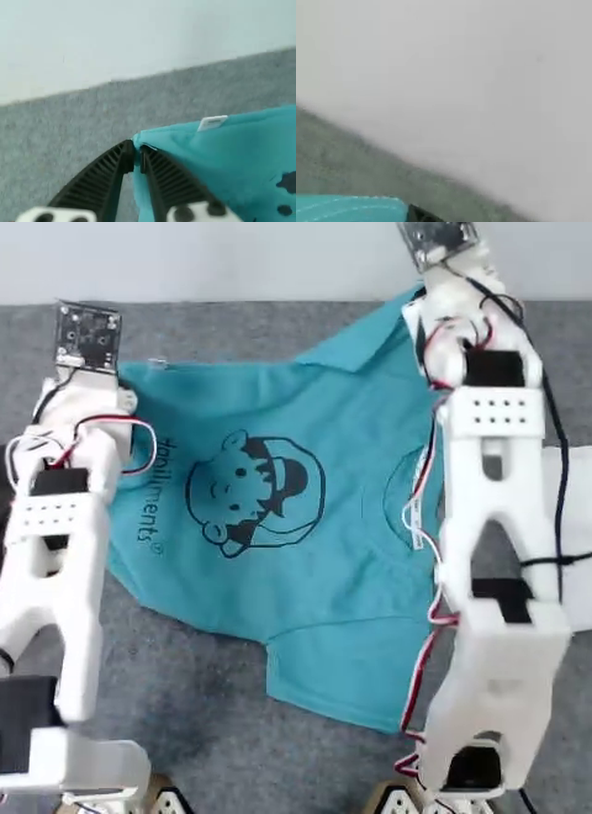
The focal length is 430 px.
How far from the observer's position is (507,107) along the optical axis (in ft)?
1.087

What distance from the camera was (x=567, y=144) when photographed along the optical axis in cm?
34.8

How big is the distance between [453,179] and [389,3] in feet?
0.521

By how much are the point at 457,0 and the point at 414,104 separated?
3.75 inches

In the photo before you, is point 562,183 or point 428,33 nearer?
point 428,33

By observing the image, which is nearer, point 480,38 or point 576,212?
point 480,38

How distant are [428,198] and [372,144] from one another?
6.2 centimetres

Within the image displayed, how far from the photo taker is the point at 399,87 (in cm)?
33.0

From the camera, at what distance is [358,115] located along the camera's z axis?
34.3 centimetres

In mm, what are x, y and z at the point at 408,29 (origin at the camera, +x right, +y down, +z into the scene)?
(-24, -56, 295)

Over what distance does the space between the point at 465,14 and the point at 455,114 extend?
0.088 m

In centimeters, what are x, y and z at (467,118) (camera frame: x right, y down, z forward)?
(1.9, 0.6, 34.3)

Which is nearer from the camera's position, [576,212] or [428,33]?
[428,33]

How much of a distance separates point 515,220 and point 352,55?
0.196 meters

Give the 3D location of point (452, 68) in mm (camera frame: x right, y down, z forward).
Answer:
(6, -31, 312)

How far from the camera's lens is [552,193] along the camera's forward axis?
38.4 centimetres

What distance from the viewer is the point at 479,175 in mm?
371

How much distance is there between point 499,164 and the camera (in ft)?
1.212

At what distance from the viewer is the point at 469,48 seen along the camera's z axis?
0.984 ft

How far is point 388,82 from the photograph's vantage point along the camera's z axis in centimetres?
32.8

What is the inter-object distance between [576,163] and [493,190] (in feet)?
0.235
